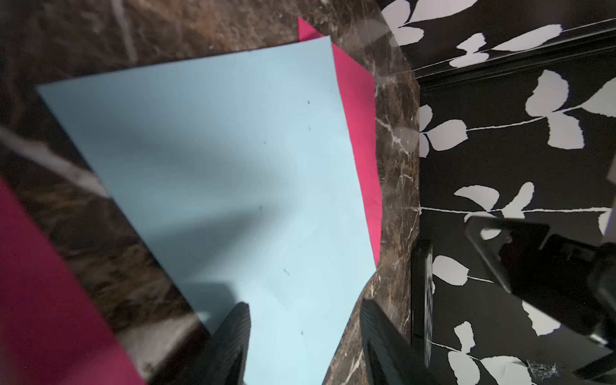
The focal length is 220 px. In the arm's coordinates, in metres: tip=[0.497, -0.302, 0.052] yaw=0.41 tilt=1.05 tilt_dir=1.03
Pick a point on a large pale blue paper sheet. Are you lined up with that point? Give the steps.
Large pale blue paper sheet: pixel (212, 142)
Going straight down, the gripper lands at: (260, 294)
Error right in the image ~ -0.031 m
Error up in the image ~ 0.067 m
Image right, in the arm's axes = (cos(yaw), sin(yaw)) = (cos(0.41), sin(0.41)) = (0.917, 0.399)
Image up, in the arm's axes = (-sin(yaw), cos(yaw)) = (-0.399, 0.917)
Move = error right * image right + error up * image up = -0.031 * (0.917, 0.399) + 0.067 * (-0.399, 0.917) = (-0.055, 0.049) m
Target = tip + move = (0.497, -0.302) + (-0.055, 0.049) = (0.442, -0.253) m
Length of the move = sqrt((-0.055)**2 + 0.049**2) = 0.074 m
Lined up (within 0.02 m)? 0.074 >= 0.02, so no
